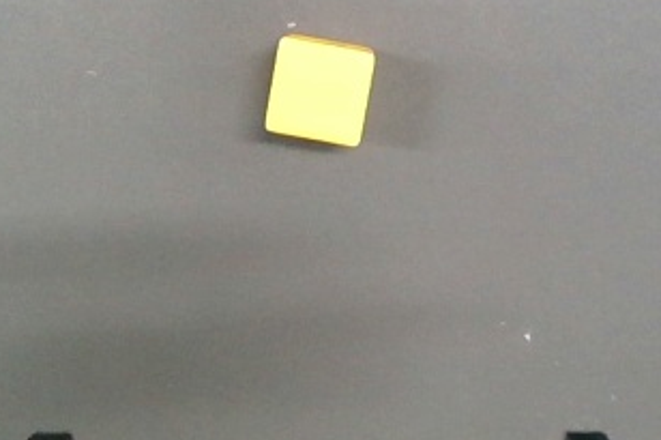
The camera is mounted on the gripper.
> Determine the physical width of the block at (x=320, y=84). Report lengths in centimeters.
roughly 4.9 centimeters
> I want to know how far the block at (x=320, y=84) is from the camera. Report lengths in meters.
roughly 0.425 meters
